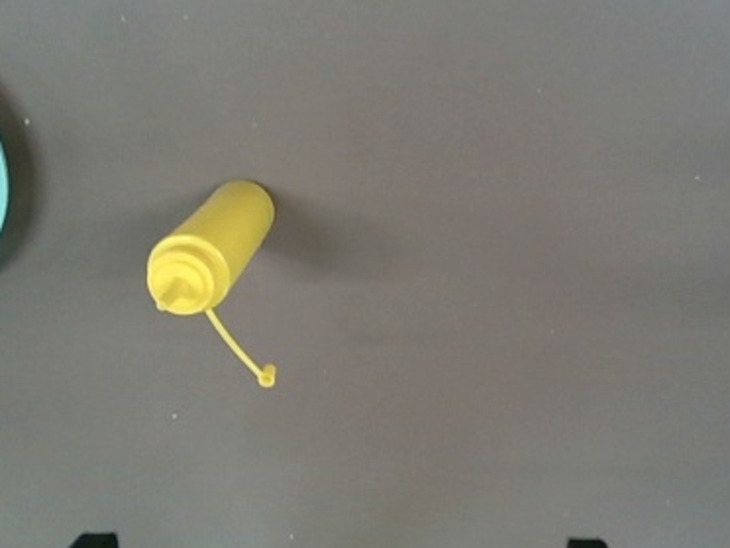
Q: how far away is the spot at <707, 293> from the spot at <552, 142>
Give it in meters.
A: 0.168m
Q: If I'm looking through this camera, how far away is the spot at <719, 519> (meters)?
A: 0.630m
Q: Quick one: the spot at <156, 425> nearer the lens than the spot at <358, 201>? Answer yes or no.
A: no
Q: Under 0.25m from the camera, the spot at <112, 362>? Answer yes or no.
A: no
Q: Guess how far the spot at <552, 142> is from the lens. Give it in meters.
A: 0.527m
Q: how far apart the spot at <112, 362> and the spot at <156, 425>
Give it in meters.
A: 0.065m
